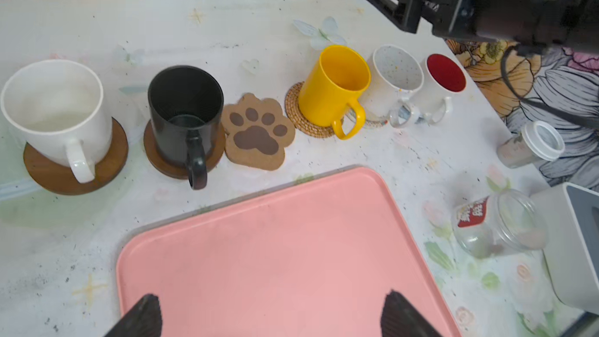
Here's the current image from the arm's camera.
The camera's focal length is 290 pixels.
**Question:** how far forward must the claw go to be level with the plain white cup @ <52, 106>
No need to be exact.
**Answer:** Approx. 10 inches

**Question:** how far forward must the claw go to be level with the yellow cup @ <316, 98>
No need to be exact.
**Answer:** Approx. 14 inches

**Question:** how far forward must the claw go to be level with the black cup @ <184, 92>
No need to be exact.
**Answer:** Approx. 12 inches

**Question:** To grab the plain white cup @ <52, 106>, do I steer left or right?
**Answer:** Left

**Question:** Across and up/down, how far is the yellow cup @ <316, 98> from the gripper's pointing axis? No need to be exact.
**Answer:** 3 inches to the right; 2 inches down

